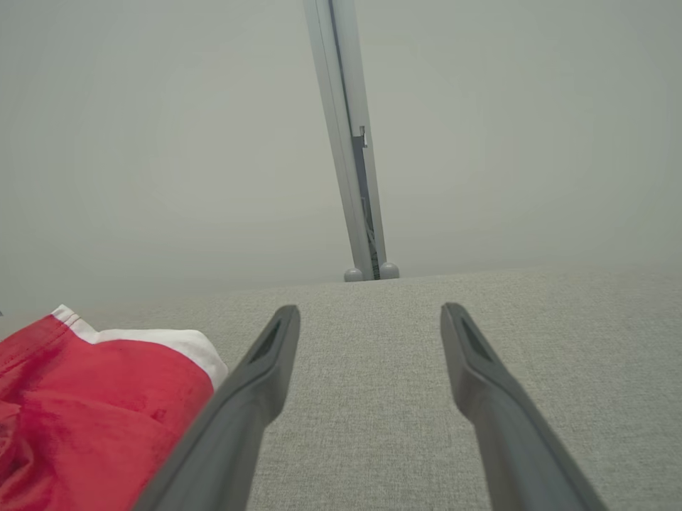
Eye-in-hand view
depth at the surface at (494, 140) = 0.58 m
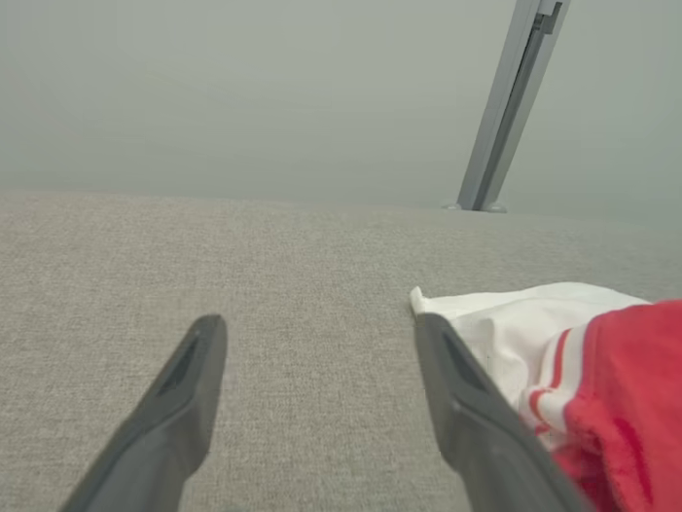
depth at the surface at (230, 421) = 0.17 m
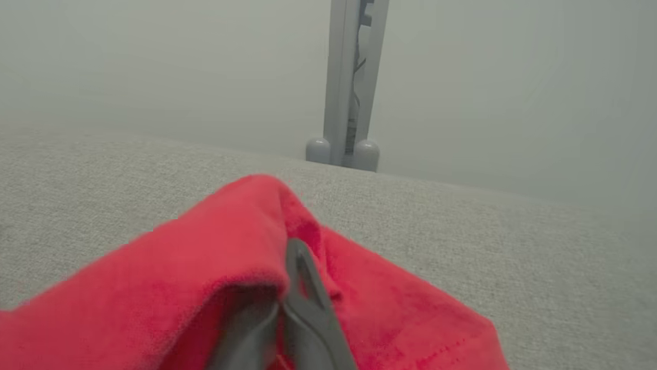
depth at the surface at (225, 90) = 0.59 m
